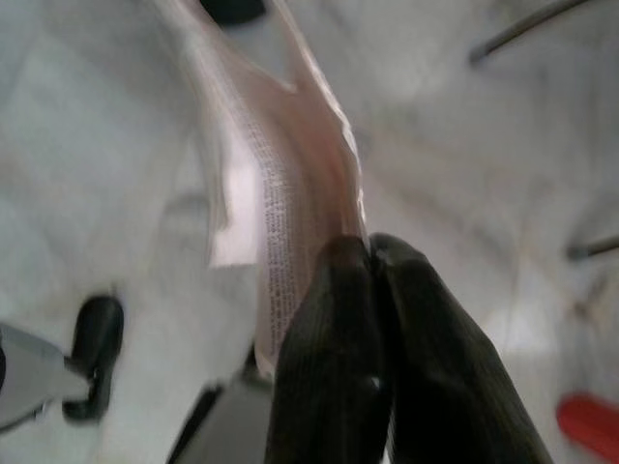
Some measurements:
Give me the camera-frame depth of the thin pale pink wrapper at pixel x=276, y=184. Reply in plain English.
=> The picture puts the thin pale pink wrapper at pixel x=276, y=184 at a depth of 5.1 inches.
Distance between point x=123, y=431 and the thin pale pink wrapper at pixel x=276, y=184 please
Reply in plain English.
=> The distance of point x=123, y=431 from the thin pale pink wrapper at pixel x=276, y=184 is about 25.0 inches.
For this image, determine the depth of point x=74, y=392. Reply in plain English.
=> Point x=74, y=392 has a depth from the camera of 20.4 inches.
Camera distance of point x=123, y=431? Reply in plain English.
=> The picture puts point x=123, y=431 at a depth of 23.6 inches.
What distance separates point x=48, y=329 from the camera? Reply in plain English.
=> The picture puts point x=48, y=329 at a depth of 24.2 inches.
